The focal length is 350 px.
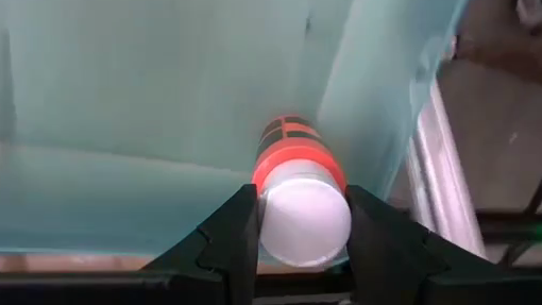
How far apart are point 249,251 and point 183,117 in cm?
10.9

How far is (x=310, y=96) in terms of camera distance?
0.614ft

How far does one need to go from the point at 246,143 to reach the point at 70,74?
9.1cm

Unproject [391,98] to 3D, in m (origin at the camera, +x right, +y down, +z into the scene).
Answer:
(0.065, -0.029, 0.186)

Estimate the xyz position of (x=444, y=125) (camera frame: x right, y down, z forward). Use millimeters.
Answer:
(79, -12, 156)

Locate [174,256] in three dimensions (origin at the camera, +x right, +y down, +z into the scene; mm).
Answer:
(-18, 19, 64)

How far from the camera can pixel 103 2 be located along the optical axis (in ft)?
0.478

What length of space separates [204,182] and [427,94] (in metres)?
0.124

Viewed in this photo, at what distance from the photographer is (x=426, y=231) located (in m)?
0.074

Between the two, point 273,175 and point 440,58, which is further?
point 440,58

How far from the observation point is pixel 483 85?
0.700 ft

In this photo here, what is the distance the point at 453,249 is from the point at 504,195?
0.239m

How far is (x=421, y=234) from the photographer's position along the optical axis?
0.072 m

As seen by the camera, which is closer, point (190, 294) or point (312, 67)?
point (190, 294)

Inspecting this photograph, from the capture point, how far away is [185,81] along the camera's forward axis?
16.8 cm

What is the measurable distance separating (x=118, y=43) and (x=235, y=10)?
0.056 metres

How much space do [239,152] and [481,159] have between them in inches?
6.70

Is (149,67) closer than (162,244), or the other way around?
(149,67)

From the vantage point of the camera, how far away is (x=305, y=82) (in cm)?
18.3

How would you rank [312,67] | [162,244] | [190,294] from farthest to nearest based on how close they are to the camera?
[162,244], [312,67], [190,294]

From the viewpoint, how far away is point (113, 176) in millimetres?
181

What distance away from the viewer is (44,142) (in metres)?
0.165

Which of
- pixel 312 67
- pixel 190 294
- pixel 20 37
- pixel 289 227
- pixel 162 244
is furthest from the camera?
pixel 162 244
